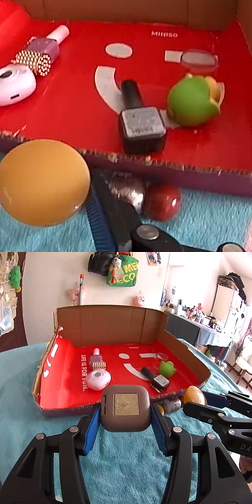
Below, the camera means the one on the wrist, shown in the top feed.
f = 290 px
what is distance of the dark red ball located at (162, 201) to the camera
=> The depth is 0.181 meters.
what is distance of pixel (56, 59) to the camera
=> The depth is 0.326 meters.
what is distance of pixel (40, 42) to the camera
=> The depth is 0.320 meters.
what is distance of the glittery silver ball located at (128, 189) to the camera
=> The depth is 0.183 meters.
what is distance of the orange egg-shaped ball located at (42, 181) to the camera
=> The depth is 0.104 meters.
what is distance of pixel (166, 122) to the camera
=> The depth is 0.257 meters.
